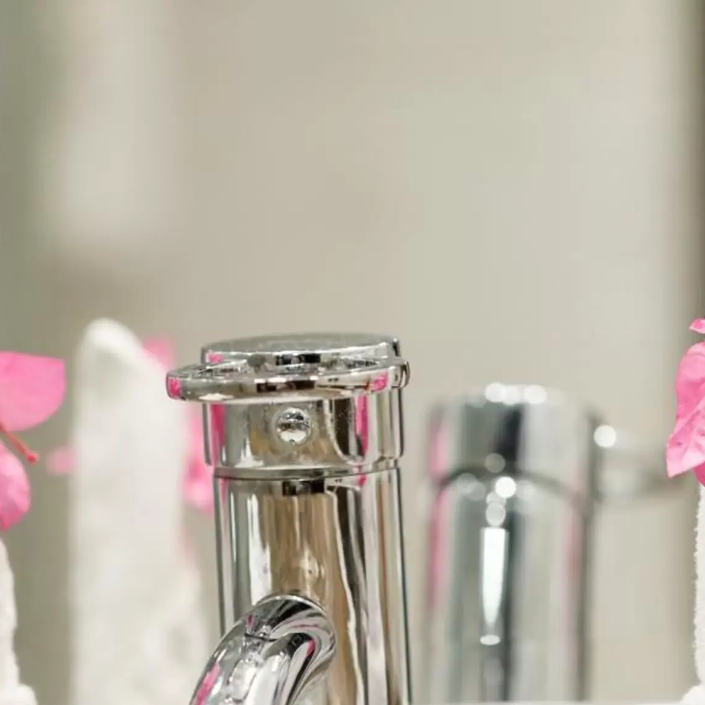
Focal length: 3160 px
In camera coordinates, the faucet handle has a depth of 67.1 cm.
